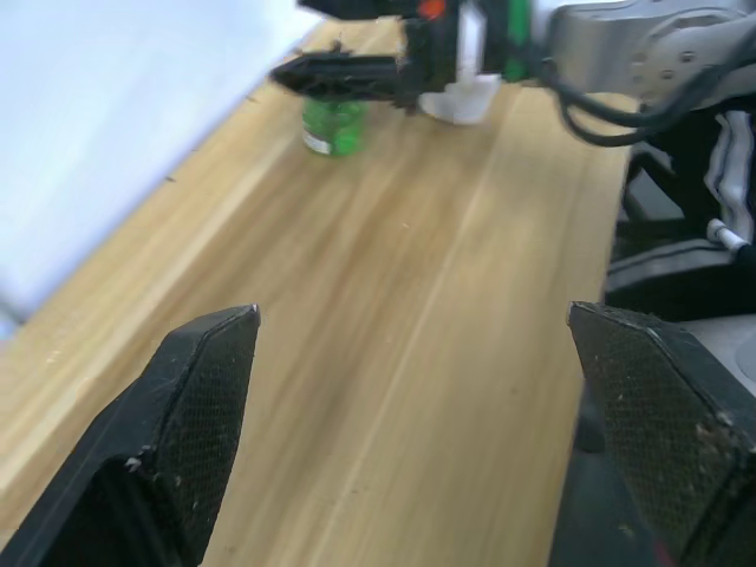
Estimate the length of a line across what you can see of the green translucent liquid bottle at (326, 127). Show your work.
True size: about 4.1 cm
Endpoints: (304, 126), (363, 129)
Apparent size = sqrt((363 - 304)^2 + (129 - 126)^2) = 59 px
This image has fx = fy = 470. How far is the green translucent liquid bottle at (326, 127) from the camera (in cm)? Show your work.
Depth = focal length * true size / apparent size = 470 * 4.1 / 59 = 32.7 cm
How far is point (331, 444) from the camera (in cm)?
23.3
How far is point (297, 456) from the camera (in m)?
0.229
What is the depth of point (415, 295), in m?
0.284
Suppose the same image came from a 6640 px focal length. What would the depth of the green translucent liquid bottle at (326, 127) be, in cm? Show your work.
Depth = focal length * true size / apparent size = 6640 * 4.1 / 59 = 461.4 cm
